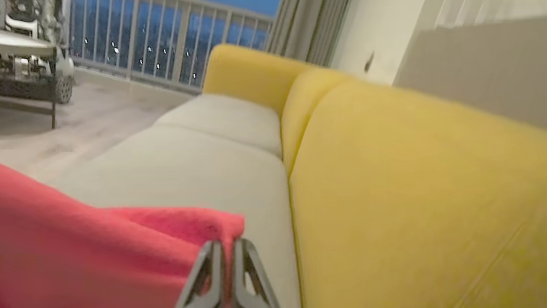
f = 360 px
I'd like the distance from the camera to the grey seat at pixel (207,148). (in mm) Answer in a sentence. The grey seat at pixel (207,148) has a depth from the camera of 1141 millimetres.
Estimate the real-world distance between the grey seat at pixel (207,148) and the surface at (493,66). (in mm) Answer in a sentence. The vector from the grey seat at pixel (207,148) to the surface at (493,66) has a length of 765 millimetres.
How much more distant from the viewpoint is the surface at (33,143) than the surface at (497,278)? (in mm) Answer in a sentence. Relative to the camera, the surface at (33,143) is deeper than the surface at (497,278) by 1428 millimetres.
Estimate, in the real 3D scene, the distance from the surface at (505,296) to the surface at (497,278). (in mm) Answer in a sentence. The distance from the surface at (505,296) to the surface at (497,278) is 15 millimetres.
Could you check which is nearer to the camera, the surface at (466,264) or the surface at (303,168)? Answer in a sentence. Comparing the surface at (466,264) and the surface at (303,168), the smaller distance from the camera belongs to the surface at (466,264).
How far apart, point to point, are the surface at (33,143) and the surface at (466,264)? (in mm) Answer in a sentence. Taking depth into account, the surface at (33,143) and the surface at (466,264) are 1992 millimetres apart.
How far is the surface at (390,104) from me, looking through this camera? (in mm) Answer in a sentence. The camera sees the surface at (390,104) at a depth of 707 millimetres.
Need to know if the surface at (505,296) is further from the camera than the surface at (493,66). no
